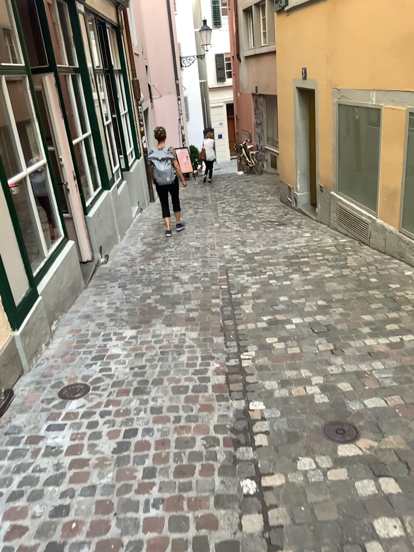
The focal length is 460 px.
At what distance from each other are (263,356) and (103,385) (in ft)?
3.53

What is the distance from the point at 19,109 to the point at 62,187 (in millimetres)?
1002

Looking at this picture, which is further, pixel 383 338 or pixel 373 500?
pixel 383 338

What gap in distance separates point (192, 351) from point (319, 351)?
88 centimetres

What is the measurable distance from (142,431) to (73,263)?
254 cm

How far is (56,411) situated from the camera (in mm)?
2598

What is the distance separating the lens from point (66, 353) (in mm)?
3320

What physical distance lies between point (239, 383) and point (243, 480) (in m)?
0.83

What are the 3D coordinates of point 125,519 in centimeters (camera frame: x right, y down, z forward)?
(-33, 100, 185)

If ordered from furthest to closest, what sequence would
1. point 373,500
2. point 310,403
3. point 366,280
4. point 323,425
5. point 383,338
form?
1. point 366,280
2. point 383,338
3. point 310,403
4. point 323,425
5. point 373,500

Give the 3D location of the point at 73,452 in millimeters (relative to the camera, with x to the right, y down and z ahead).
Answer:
(-650, 895, 2256)

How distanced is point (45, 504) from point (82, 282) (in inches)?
122

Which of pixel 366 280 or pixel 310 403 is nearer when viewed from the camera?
pixel 310 403

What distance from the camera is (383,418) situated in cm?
235

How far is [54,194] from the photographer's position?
4.36 m

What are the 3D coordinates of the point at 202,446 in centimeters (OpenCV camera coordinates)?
(-2, 87, 227)

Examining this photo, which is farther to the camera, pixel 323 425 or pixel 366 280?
pixel 366 280

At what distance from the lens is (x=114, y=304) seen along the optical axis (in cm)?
428

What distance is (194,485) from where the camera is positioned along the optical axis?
79.5 inches

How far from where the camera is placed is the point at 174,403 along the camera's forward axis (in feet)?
8.68

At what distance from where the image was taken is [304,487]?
1.97 m

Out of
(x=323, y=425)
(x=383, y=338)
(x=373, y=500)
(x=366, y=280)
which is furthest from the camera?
(x=366, y=280)

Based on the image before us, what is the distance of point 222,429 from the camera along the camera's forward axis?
2398 mm
